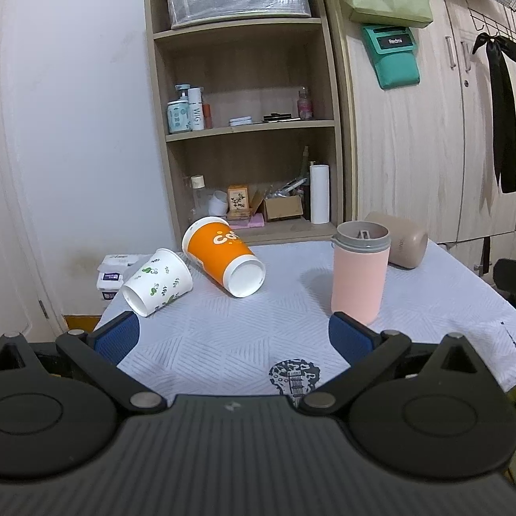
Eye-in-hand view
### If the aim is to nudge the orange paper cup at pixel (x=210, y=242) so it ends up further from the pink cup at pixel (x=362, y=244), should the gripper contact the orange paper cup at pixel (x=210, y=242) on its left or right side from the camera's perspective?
right

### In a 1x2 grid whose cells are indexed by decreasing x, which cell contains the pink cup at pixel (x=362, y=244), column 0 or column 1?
column 0

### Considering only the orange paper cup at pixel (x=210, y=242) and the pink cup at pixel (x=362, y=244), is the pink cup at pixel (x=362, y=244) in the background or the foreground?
the foreground

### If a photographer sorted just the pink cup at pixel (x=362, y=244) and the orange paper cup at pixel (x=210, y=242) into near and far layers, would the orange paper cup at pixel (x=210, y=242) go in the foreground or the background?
the background

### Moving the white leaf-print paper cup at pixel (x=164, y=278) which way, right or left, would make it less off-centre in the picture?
right

